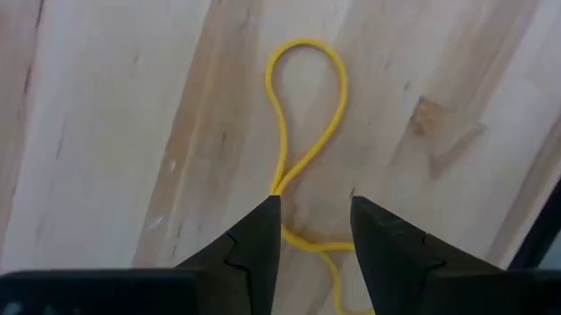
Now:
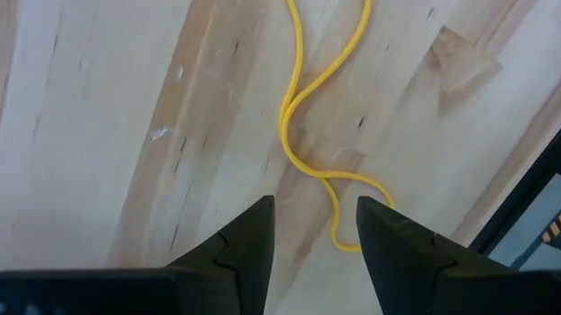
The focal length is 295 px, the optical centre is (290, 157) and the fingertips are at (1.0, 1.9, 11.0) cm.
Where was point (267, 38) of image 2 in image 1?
[252, 130]
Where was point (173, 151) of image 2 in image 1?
[170, 236]
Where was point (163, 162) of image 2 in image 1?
[161, 247]
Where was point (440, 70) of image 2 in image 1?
[424, 136]
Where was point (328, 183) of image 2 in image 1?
[326, 255]
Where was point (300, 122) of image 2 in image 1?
[291, 199]
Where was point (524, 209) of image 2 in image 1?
[546, 249]
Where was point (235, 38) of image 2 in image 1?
[221, 132]
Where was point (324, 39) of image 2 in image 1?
[307, 123]
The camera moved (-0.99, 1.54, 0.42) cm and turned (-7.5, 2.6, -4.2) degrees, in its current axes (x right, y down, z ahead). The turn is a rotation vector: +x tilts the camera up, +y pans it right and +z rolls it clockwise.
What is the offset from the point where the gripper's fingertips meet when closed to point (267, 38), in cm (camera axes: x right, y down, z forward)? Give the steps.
In image 1: (252, 130)
Lens distortion: small
Without the rotation = (252, 130) rotated by (7.5, -2.6, 4.2) degrees = (241, 87)
Parallax in y = 87 - 38 = 49 px
Pixels from centre = 87 - 157 = -70 px
Depth = (focal length * move down - pixels from centre * move ahead) / parallax = (295 * 1.54 - (-70) * 0.42) / 49 = (454.3 - (-29.4)) / 49 = 483.7 / 49 = 9.9 cm
Right of the camera = (x - centre x) * depth / focal length = (267 - 290) * 9.9 / 295 = -0.8 cm
Down from the camera = (y - centre y) * depth / focal length = (38 - 157) * 9.9 / 295 = -4.0 cm
Offset = (right, down, depth) - fingertips = (-0.8, -4.0, 9.9) - (1.0, 1.9, 11.0) = (-1.8, -5.9, -1.1) cm
Between the fingers? no
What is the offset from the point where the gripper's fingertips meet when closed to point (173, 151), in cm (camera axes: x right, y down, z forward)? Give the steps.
In image 1: (170, 236)
Lens distortion: small
Without the rotation = (170, 236) rotated by (7.5, -2.6, 4.2) degrees = (153, 188)
Parallax in y = 188 - 151 = 37 px
Pixels from centre = 188 - 157 = 31 px
Depth = (focal length * move down - pixels from centre * move ahead) / parallax = (295 * 1.54 - 31 * 0.42) / 37 = (454.3 - 13.02) / 37 = 441.28 / 37 = 11.9 cm
Right of the camera = (x - centre x) * depth / focal length = (173 - 290) * 11.9 / 295 = -4.7 cm
Down from the camera = (y - centre y) * depth / focal length = (151 - 157) * 11.9 / 295 = -0.2 cm
Offset = (right, down, depth) - fingertips = (-4.7, -0.2, 11.9) - (1.0, 1.9, 11.0) = (-5.7, -2.1, 0.9) cm
Between the fingers? no
